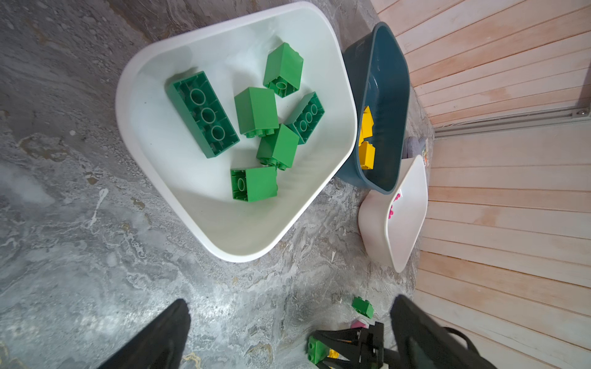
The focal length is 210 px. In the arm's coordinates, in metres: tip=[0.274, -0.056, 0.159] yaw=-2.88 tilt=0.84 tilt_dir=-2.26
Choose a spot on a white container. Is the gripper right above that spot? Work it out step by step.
White container: at (239, 229)
Spot straight below the gripper: (185, 244)
Gap right in the picture ≈ 0.045 m
Gap up in the picture ≈ 0.012 m
Picture right, in the arm's axes = (cos(yaw), sin(yaw)) = (cos(-2.88), sin(-2.88)) = (-0.966, -0.259)
Picture up, in the arm's axes = (-sin(yaw), cos(yaw)) = (0.259, -0.966)
Move = gap right × picture right + gap up × picture up = 0.045 × (-0.966, -0.259) + 0.012 × (0.259, -0.966) = (-0.040, -0.023) m
New position = tip + move = (0.274, -0.056) + (-0.040, -0.023) = (0.234, -0.079) m
Distance to move = √((-0.040)² + (-0.023)²) = 0.046 m
Lined up (within 0.02 m)? 0.046 ≥ 0.02, so no
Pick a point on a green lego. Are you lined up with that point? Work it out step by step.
Green lego: at (191, 95)
Spot straight below the gripper: (185, 244)
Gap right in the picture ≈ -0.002 m
Gap up in the picture ≈ 0.127 m
Picture right, in the arm's axes = (cos(yaw), sin(yaw)) = (cos(-2.88), sin(-2.88)) = (-0.966, -0.259)
Picture up, in the arm's axes = (-sin(yaw), cos(yaw)) = (0.259, -0.966)
Move = gap right × picture right + gap up × picture up = -0.002 × (-0.966, -0.259) + 0.127 × (0.259, -0.966) = (0.035, -0.122) m
New position = tip + move = (0.274, -0.056) + (0.035, -0.122) = (0.309, -0.178) m
Distance to move = √(0.035² + (-0.122)²) = 0.127 m
Lined up (within 0.02 m)? 0.127 ≥ 0.02, so no
